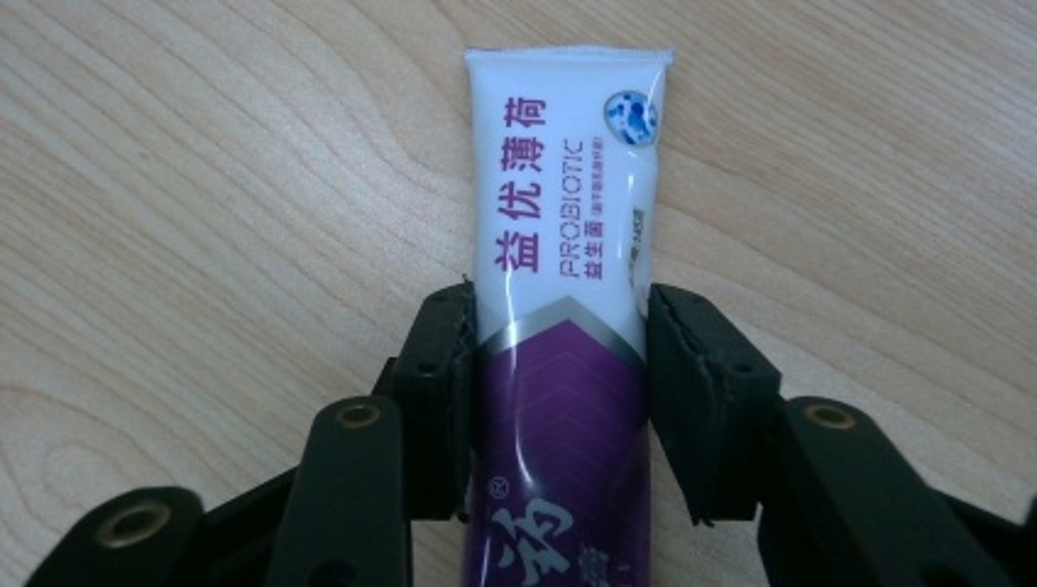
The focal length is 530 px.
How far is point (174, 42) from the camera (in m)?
0.127
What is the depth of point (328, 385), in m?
0.111
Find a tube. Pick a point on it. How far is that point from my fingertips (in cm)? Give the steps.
Where the fingertips would meet: at (559, 324), depth ≈ 11.2 cm
Tube: at (566, 101), depth ≈ 9.3 cm
Forward = object depth - fingertip depth = 9.3 - 11.2 = -1.9 cm
Right of the fingertips ≈ 0.0 cm
Down from the fingertips ≈ -4.0 cm
Total distance = √(forward² + right² + down²) = √((-1.9)² + 0.0² + (-4.0)²) = 4.4 cm
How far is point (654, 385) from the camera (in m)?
0.087
